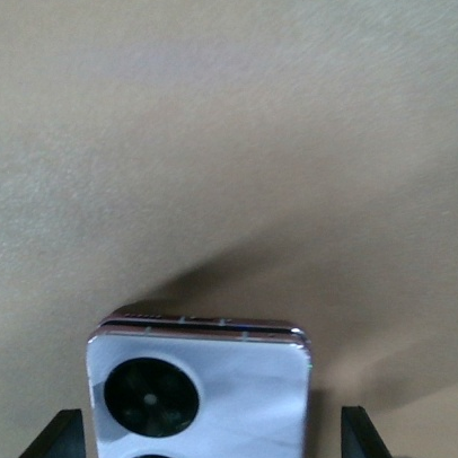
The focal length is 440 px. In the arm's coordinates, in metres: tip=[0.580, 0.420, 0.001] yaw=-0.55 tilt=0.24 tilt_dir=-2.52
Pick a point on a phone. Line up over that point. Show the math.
Phone: at (200, 398)
Spot straight below the gripper: (213, 415)
Error right in the picture ≈ -0.002 m
Error up in the picture ≈ 0.020 m
Picture right, in the arm's axes = (cos(yaw), sin(yaw)) = (cos(-0.55), sin(-0.55)) = (0.853, -0.523)
Picture up, in the arm's axes = (-sin(yaw), cos(yaw)) = (0.523, 0.853)
Move = error right · picture right + error up · picture up = -0.002 · (0.853, -0.523) + 0.020 · (0.523, 0.853) = (0.009, 0.018) m
Goal = tip + move = (0.580, 0.420) + (0.009, 0.018) = (0.589, 0.438) m
Distance to move = √(0.009² + 0.018²) = 0.02012 m
Lined up before the move (within 0.02 m)? 0.02012 ≥ 0.02, so no
